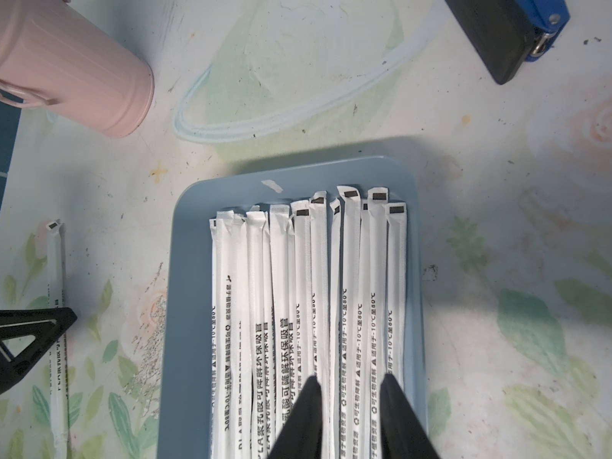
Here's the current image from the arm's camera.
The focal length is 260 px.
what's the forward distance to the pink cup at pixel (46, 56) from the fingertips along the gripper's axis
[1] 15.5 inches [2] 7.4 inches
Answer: [2]
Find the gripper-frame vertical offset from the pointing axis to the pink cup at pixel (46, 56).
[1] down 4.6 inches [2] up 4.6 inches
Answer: [2]
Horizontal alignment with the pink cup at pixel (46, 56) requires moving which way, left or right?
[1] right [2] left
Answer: [2]
